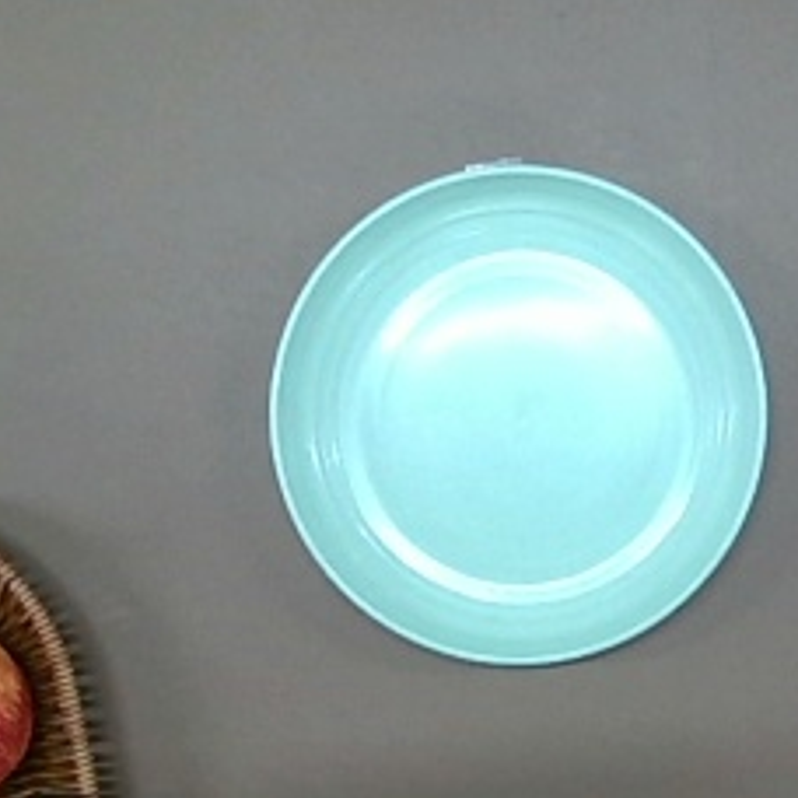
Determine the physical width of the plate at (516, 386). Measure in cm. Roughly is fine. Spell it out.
Twenty centimetres.
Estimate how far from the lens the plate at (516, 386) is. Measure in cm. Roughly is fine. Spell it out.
Fifty-six centimetres.
